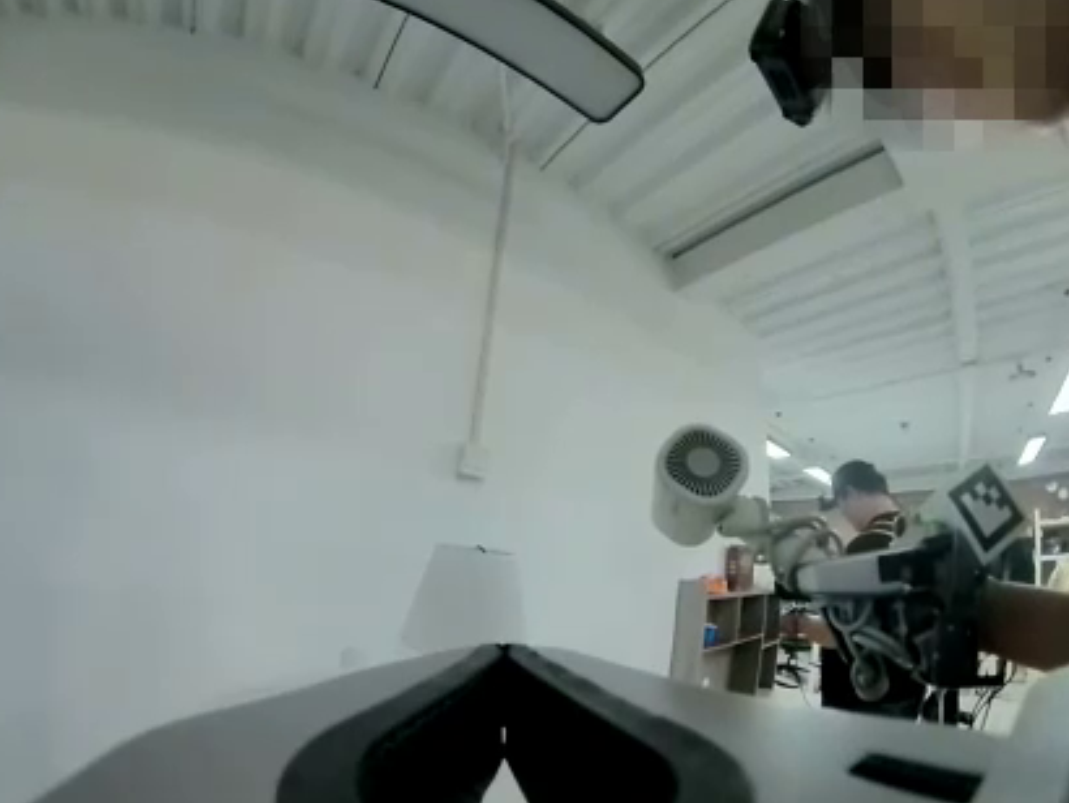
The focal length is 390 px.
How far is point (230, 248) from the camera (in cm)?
84.0
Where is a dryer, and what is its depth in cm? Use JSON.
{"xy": [705, 483], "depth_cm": 29.2}
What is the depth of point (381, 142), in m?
1.113
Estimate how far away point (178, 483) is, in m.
0.728
